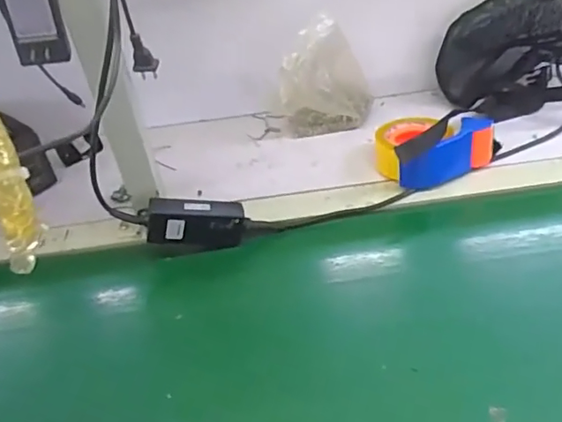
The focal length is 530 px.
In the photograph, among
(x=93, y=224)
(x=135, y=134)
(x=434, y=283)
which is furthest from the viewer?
(x=93, y=224)

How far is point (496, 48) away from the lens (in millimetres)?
856

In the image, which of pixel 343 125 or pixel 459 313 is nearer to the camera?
pixel 459 313

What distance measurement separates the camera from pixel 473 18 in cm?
81.2

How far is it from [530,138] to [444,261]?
0.890 ft

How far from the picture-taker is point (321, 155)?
0.825 meters

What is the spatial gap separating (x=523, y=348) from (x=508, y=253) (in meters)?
0.112

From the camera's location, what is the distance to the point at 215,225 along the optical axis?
0.651 meters

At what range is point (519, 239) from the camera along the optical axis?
0.643 metres

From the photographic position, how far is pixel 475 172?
0.735 metres

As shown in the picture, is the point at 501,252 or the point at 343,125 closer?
the point at 501,252

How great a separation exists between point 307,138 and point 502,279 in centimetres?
37.2

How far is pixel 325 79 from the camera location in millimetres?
792

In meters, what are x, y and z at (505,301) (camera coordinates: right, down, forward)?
(0.273, 0.110, 0.637)

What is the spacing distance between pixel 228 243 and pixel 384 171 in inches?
9.50

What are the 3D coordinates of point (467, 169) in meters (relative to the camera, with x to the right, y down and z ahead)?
(0.257, -0.058, 0.726)

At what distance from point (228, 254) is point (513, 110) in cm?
51.2

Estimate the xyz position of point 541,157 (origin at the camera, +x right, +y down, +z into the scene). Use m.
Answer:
(0.369, -0.076, 0.744)

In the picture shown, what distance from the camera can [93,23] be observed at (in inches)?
20.75

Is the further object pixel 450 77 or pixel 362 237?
pixel 450 77

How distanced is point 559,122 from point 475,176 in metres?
0.204

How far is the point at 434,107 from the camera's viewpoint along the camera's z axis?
90.4 centimetres

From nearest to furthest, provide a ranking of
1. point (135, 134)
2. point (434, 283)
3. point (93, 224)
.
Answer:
point (135, 134), point (434, 283), point (93, 224)
